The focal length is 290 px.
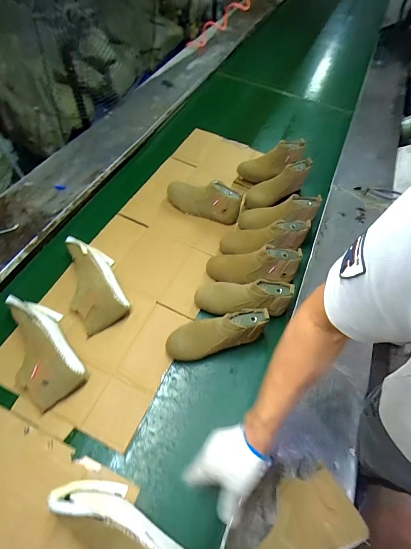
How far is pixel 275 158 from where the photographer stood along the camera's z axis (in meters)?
1.117

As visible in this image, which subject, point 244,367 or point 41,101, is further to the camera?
point 41,101

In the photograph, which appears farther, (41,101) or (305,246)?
(41,101)

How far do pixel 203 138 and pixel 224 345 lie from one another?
0.830m

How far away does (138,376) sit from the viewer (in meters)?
0.746

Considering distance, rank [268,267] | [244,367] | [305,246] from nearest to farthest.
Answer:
[244,367] < [268,267] < [305,246]

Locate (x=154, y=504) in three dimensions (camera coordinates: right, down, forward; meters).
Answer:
(-0.104, 0.472, 0.603)

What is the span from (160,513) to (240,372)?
1.109ft

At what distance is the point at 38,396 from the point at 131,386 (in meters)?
0.208

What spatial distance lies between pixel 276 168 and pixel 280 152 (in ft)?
0.241

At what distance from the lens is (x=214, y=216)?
1.011 meters

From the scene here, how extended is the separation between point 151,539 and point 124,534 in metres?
0.053

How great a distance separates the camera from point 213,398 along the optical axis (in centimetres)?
73.3

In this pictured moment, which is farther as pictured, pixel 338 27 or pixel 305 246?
pixel 338 27

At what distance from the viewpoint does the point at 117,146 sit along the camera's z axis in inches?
45.03

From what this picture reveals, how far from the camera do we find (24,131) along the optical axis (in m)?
1.842

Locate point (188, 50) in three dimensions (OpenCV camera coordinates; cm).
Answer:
(-8.9, -115.5, 151.1)

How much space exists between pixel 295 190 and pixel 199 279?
1.701ft

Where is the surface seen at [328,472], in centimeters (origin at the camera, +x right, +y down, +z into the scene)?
(24.8, 40.0, 59.2)

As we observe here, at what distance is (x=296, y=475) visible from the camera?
0.616 metres

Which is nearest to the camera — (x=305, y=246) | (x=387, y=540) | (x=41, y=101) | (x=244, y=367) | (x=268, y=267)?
(x=244, y=367)

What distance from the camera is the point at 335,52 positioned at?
201.0cm

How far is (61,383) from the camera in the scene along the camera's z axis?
660mm
